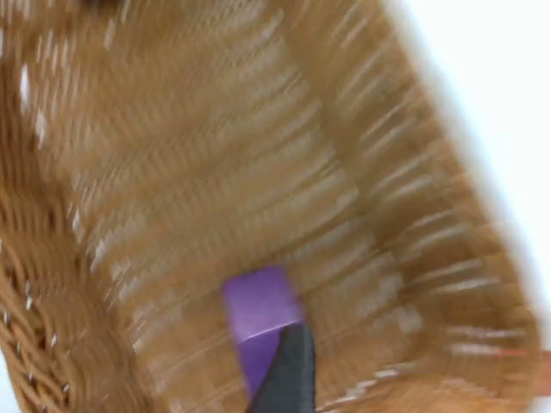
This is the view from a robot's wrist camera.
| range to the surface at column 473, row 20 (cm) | 43.5 |
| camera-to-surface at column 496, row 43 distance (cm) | 43.3 |
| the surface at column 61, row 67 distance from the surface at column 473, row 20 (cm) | 31.8 |
